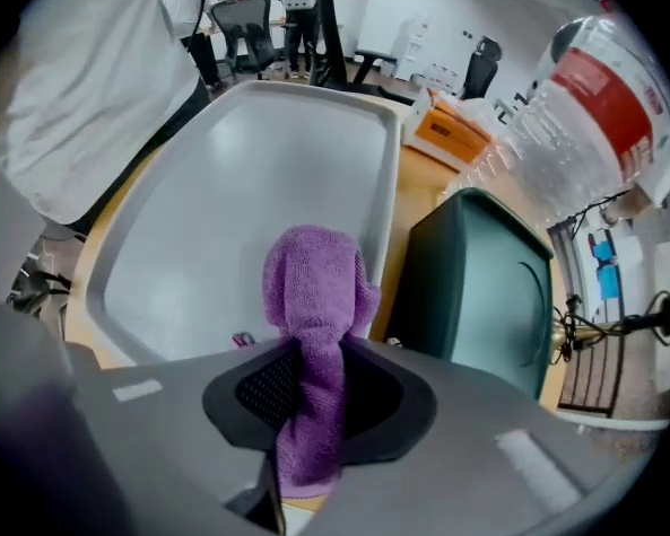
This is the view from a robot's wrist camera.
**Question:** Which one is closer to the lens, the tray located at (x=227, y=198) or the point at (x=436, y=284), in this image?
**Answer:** The point at (x=436, y=284).

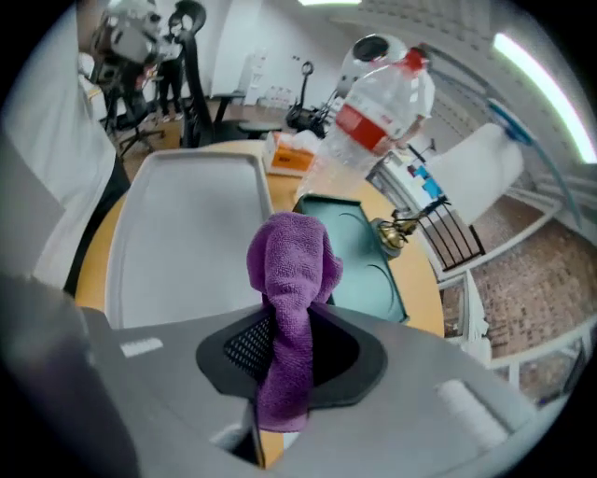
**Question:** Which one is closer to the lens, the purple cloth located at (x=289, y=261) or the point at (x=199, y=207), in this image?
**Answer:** The purple cloth located at (x=289, y=261).

